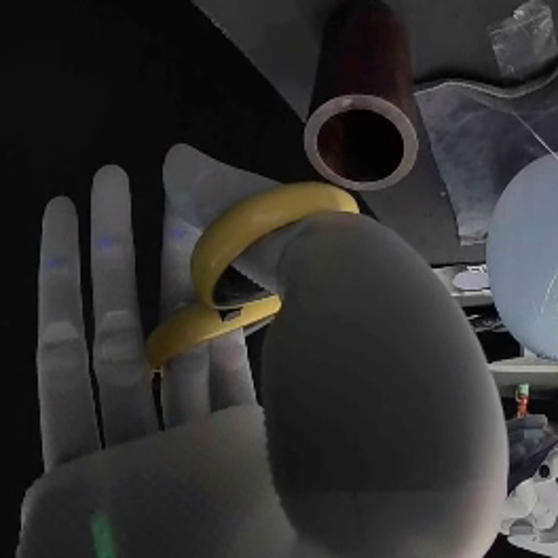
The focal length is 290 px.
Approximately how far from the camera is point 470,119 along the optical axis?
255 millimetres

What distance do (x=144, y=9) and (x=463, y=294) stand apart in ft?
2.432

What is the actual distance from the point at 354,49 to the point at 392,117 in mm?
51

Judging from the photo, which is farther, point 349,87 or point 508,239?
point 508,239

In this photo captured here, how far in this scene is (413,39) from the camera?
21.3cm

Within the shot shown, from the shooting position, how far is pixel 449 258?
509 mm

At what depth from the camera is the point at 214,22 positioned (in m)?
0.246

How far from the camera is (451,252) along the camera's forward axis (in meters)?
0.489

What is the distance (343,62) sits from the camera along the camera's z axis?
0.178 m

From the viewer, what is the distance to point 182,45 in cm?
24.4

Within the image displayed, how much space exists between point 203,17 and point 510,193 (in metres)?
0.360

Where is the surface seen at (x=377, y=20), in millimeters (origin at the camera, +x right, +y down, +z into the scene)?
(80, -163, 182)

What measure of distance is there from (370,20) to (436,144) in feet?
0.563

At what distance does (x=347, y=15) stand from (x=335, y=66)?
5.6cm

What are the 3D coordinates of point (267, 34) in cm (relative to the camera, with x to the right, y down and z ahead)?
(-0.9, -20.0, 25.0)

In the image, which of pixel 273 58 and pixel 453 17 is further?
pixel 273 58

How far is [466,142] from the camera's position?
28.3cm

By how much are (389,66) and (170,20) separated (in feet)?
0.702

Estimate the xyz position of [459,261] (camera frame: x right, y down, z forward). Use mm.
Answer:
(359, -27, 501)

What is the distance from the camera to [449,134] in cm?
28.4
